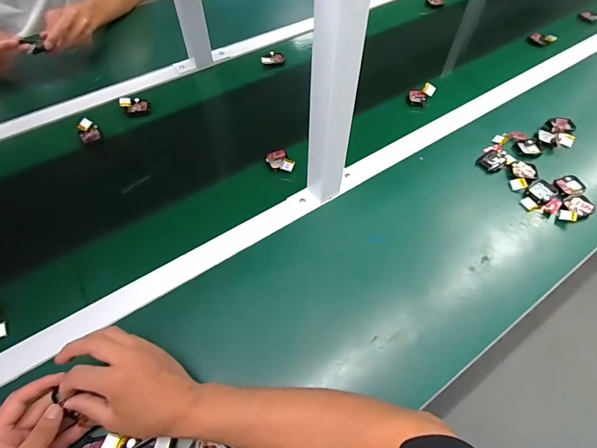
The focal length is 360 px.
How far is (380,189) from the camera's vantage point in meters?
0.595

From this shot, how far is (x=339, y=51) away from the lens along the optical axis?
369 mm

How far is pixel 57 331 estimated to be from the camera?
46.0 centimetres

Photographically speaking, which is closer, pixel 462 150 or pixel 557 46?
pixel 462 150

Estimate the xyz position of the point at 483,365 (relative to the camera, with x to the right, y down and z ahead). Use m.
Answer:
(0.563, 0.431, 1.089)

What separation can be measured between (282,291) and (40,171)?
468mm

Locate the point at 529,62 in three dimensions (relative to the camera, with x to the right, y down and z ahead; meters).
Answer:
(0.513, -0.358, 0.791)

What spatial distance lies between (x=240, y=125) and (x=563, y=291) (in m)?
1.165

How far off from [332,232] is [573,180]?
40.9 centimetres

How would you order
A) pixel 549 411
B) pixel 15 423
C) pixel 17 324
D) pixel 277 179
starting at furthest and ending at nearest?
pixel 549 411 > pixel 277 179 > pixel 17 324 > pixel 15 423

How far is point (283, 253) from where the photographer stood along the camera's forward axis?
55.7cm

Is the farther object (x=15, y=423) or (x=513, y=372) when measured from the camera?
(x=513, y=372)

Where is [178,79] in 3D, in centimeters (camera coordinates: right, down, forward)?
(-24.6, -29.7, 74.6)

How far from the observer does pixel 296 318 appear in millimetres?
572

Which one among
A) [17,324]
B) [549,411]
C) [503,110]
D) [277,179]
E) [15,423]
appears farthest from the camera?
[549,411]

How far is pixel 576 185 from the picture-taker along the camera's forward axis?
0.583 metres

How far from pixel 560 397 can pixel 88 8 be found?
150.9cm

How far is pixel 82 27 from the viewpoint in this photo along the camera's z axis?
0.745 m

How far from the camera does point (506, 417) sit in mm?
1035

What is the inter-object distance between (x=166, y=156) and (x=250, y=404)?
61.8 centimetres

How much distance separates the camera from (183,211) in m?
0.586

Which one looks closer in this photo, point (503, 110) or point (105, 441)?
point (105, 441)

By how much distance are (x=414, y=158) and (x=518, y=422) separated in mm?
891
